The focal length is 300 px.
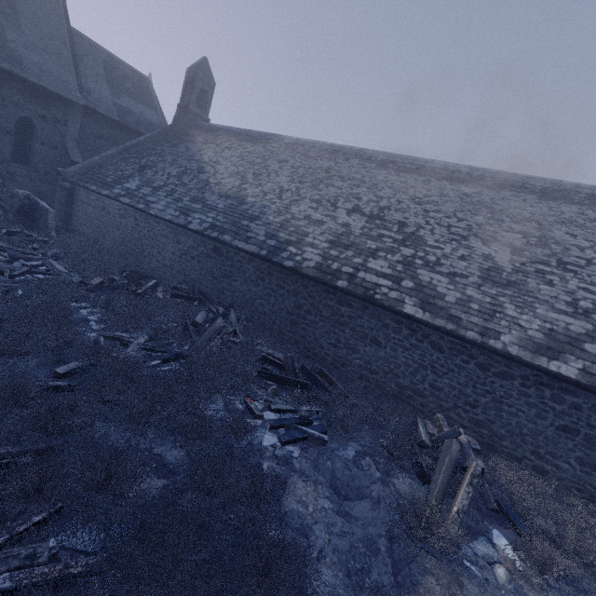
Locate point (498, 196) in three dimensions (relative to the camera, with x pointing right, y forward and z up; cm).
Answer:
(800, 1188, 407)

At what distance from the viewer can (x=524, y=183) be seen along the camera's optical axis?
12.1 metres

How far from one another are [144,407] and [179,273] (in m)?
8.77

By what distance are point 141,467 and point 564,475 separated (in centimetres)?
902

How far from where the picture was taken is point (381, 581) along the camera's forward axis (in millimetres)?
3984

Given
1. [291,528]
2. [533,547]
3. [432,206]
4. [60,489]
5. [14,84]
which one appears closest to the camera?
[60,489]

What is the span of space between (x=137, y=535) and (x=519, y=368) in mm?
8246

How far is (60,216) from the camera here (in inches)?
669

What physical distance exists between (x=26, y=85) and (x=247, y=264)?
16439 mm

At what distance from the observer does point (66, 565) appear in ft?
9.86

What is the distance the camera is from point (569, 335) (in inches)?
289

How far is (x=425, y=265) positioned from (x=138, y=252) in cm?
1268

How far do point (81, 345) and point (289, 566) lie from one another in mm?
6136

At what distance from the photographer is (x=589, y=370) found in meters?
6.73

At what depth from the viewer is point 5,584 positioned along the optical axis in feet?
8.96

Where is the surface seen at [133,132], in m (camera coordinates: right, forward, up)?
(-11.57, 20.98, 11.64)

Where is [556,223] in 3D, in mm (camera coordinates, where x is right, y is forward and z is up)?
(9024, 10406, 2618)

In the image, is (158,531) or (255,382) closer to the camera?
(158,531)

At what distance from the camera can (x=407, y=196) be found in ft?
40.5

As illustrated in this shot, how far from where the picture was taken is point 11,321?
6.71 metres

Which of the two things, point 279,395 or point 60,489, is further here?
point 279,395

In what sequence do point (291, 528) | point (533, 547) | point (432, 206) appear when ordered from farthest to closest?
point (432, 206)
point (533, 547)
point (291, 528)

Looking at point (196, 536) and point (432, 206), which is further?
point (432, 206)
